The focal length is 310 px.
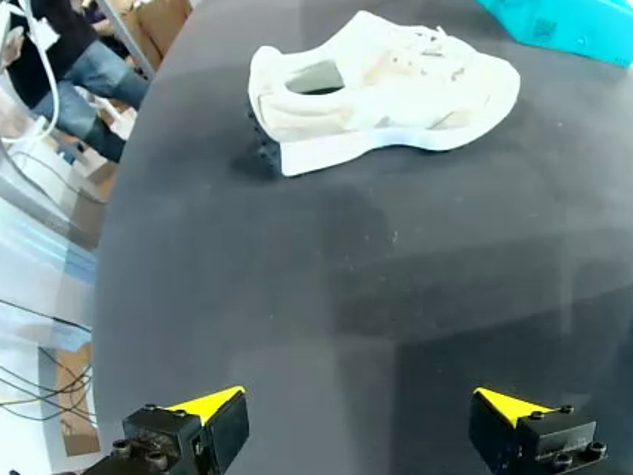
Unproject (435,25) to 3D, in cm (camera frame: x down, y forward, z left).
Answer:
(-36.1, 40.4, -17.7)

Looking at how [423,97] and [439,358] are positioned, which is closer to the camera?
[439,358]

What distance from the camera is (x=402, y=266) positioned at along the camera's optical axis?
9.98 inches

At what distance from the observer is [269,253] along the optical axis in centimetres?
28.4

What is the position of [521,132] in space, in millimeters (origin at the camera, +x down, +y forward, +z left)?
(-130, 289, -227)

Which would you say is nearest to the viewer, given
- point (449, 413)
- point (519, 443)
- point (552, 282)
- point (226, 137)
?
point (519, 443)

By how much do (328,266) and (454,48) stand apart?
24.5cm

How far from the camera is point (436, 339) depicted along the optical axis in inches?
8.79

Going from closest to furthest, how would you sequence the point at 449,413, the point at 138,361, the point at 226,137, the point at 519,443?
the point at 519,443 → the point at 449,413 → the point at 138,361 → the point at 226,137

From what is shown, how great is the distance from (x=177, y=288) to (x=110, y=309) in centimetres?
10.7

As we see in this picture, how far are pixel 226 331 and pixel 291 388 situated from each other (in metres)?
0.077

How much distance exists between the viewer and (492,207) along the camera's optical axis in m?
0.259

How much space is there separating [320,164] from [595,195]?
30.5 cm

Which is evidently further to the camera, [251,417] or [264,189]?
[264,189]

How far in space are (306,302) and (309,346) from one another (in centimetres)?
3.7

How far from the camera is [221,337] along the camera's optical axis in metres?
0.260

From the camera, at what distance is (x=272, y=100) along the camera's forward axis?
0.812ft

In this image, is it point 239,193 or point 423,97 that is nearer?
point 423,97

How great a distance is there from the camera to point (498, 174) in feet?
0.891

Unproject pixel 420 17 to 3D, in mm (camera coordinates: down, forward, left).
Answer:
(-393, 423, -159)

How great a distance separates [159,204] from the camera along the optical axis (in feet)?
1.125

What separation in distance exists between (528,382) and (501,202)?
0.167 m

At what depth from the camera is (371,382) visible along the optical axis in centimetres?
22.0
